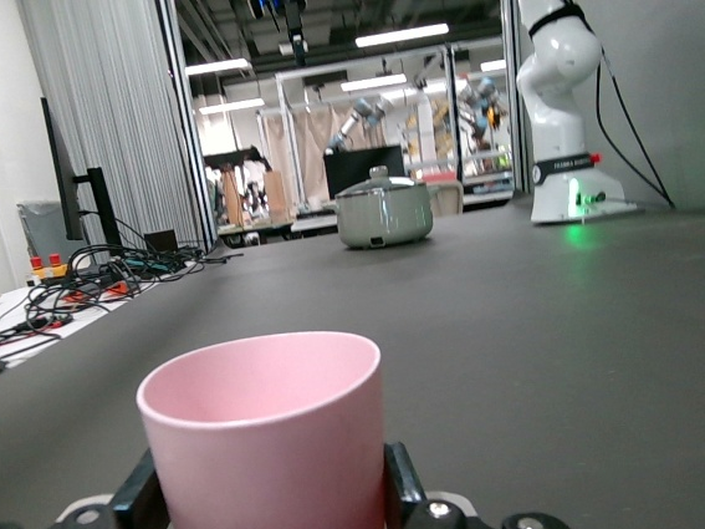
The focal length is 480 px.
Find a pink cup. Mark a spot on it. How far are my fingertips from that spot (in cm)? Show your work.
Where the fingertips would meet: pixel (281, 486), depth ≈ 16.4 cm
Pink cup: pixel (264, 426), depth ≈ 10.6 cm
Forward = object depth - fingertip depth = 10.6 - 16.4 = -5.8 cm
Right of the fingertips ≈ 0.0 cm
Down from the fingertips ≈ -3.5 cm
Distance = sqrt(forward^2 + right^2 + down^2) = sqrt((-5.8)^2 + 0.0^2 + (-3.5)^2) = 6.8 cm
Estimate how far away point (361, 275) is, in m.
0.866
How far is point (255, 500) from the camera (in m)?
0.110
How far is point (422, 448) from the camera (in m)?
0.282
